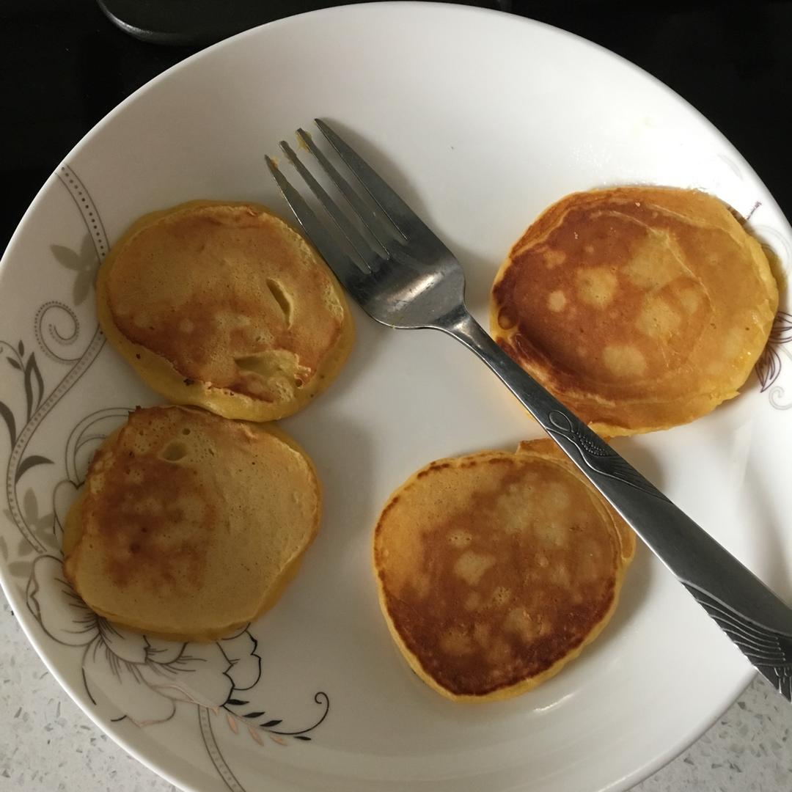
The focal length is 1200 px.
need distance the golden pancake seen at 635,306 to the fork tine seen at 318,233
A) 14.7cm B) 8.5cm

B)

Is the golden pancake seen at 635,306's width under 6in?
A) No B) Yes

B)

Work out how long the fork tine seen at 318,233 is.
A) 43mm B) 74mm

A)

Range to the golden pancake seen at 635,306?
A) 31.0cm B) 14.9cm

A)

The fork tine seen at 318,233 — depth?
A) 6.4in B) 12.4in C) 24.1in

B)

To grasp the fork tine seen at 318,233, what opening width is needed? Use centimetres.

0.5cm

